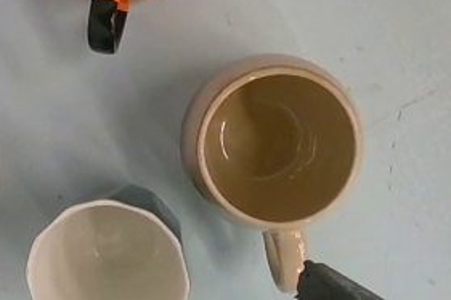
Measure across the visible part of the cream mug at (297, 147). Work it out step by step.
Physical size ~ 8.5 cm
Edges: (223, 209), (352, 103)
Size in pixels = sqrt((352 - 223)**2 + (209 - 103)**2) = 167 px
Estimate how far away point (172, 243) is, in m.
0.321
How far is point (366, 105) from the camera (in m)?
0.404
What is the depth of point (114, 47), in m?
0.350
